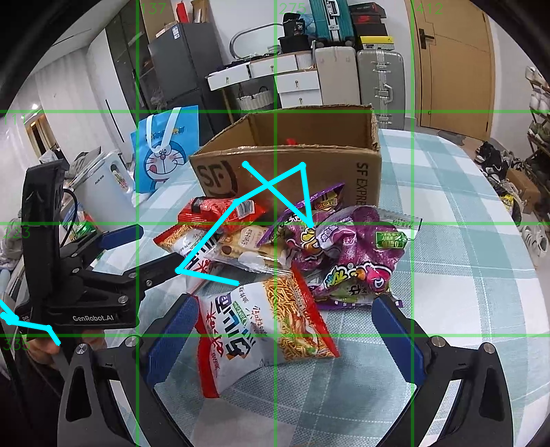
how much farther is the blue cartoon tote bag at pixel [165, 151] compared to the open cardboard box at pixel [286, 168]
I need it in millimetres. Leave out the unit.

381

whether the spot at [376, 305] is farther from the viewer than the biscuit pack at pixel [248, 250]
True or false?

False.

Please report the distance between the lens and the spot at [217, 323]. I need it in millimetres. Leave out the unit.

143

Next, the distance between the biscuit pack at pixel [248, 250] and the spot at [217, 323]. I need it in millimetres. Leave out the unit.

74

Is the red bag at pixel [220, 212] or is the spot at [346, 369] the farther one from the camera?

red bag at pixel [220, 212]

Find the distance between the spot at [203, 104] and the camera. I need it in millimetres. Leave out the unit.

1838

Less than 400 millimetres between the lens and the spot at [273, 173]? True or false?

True.

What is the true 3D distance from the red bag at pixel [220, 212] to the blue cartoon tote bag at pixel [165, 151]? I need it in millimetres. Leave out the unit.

578

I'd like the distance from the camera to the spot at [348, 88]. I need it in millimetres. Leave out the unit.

1415

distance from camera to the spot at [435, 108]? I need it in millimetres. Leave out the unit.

1569

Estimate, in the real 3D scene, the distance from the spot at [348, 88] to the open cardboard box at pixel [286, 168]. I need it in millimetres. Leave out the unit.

1789

